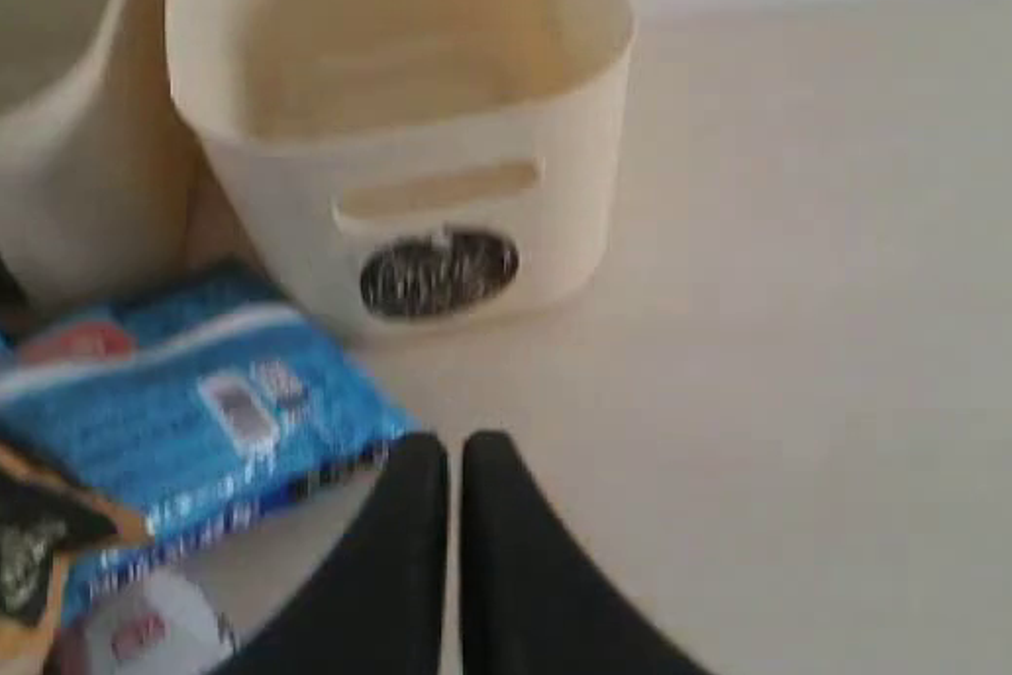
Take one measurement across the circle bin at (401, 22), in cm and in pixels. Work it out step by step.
Real size ≈ 16.3 cm
Edges: (177, 105), (627, 55)
Size in the image = √((627 - 177)² + (105 - 55)²) = 453 px
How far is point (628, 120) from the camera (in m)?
0.536
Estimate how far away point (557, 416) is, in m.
0.412
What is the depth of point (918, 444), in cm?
39.0
